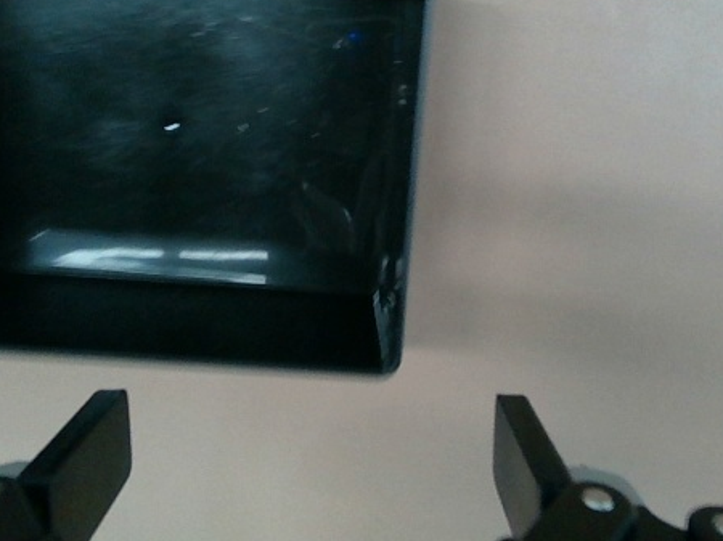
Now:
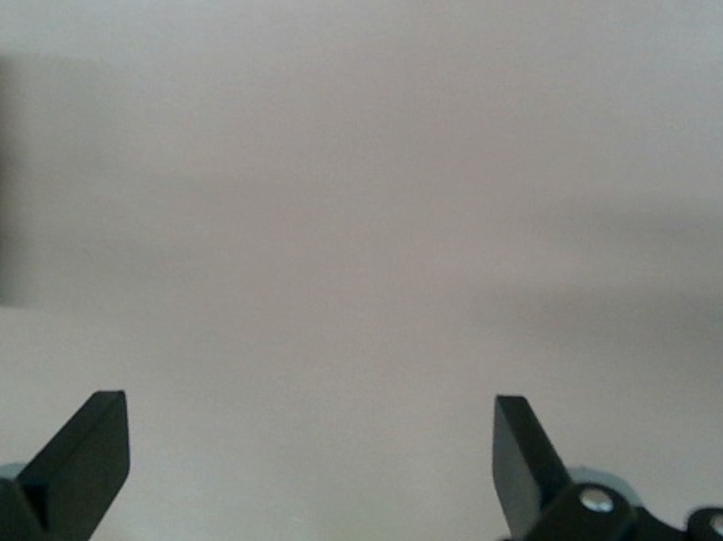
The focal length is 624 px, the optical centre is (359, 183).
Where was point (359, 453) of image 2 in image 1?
[194, 517]
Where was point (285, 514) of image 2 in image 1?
out of view
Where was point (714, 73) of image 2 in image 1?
[652, 103]
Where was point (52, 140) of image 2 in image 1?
out of view
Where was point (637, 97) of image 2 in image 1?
[560, 122]
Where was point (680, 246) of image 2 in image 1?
[591, 303]
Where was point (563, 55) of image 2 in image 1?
[478, 61]
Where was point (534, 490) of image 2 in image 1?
on the gripper
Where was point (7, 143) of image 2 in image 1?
out of view
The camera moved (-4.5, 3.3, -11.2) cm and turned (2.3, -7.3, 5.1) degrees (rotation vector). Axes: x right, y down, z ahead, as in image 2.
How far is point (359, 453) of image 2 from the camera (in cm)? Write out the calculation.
In image 1: (194, 517)
Lens distortion: small
Corrected for the turn = (194, 517) rotated by (-2.3, 7.3, -5.1) degrees = (305, 552)
Parallax in y = 552 - 453 = 99 px
Pixels from centre = 552 - 183 = 369 px
Depth = (focal length * move down - pixels from centre * move ahead) / parallax = (624 * 3.3 - 369 * (-11.2)) / 99 = (2059.2 - (-4132.8)) / 99 = 6192 / 99 = 62.5 cm
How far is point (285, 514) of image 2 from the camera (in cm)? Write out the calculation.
In image 1: out of view, so can't triangulate
Estimated depth: about 64.0 cm
